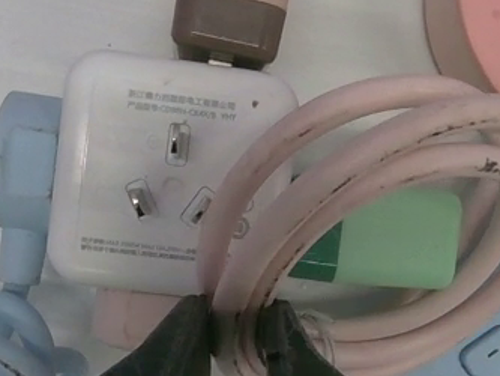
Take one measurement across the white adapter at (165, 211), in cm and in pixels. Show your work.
Real span ≈ 5.5 cm
Opposite edges: (155, 292), (185, 62)
Span in pixels = √((185 - 155)² + (292 - 62)²) = 232 px
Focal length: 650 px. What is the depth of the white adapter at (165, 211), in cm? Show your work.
Depth = focal length × real span / span in pixels = 650 × 5.5 / 232 = 15.4 cm
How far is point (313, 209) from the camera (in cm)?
12.7
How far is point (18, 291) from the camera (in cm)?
16.7
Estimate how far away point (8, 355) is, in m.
0.151
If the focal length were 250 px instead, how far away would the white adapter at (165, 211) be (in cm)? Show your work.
Depth = focal length × real span / span in pixels = 250 × 5.5 / 232 = 5.9 cm
